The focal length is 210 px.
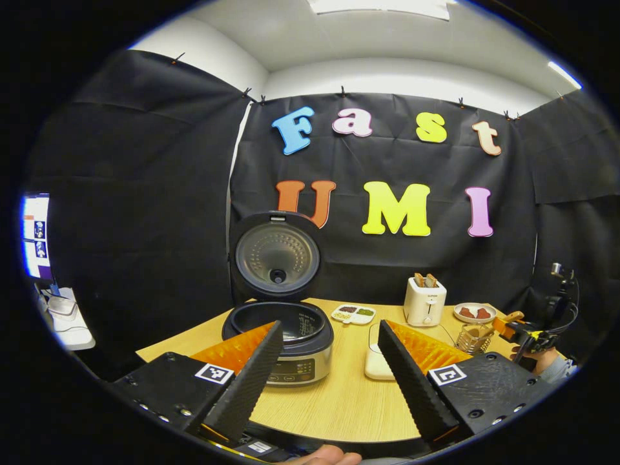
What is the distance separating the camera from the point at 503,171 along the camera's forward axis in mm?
652

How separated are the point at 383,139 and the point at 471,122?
23.38 inches

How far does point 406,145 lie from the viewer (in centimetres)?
89.0

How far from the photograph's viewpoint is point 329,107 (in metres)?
1.022

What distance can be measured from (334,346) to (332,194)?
0.771 metres

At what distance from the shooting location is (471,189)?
768 mm

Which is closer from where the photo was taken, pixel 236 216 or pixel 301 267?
pixel 301 267

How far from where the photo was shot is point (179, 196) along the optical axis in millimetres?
849

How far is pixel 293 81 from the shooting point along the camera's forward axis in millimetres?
1256

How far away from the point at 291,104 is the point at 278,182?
620 mm

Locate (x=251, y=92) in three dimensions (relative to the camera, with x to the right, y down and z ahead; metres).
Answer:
(-0.473, -1.145, 1.121)

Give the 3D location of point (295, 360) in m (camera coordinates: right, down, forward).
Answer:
(-0.032, 0.235, 0.277)

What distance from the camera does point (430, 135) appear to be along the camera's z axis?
844 millimetres

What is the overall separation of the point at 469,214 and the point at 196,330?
4.040 ft

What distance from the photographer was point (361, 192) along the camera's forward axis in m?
0.961

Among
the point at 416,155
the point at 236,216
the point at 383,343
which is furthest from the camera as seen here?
the point at 236,216

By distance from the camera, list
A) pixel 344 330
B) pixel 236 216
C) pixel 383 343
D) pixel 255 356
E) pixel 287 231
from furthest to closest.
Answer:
pixel 236 216, pixel 344 330, pixel 287 231, pixel 383 343, pixel 255 356

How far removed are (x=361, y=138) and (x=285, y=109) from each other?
22.03 inches

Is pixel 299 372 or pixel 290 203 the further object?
pixel 290 203

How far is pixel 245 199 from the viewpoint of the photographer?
1.089m

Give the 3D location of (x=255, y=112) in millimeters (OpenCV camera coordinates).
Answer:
(-391, -887, 1114)

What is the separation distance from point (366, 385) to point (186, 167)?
3.829 feet

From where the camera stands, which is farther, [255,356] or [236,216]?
[236,216]
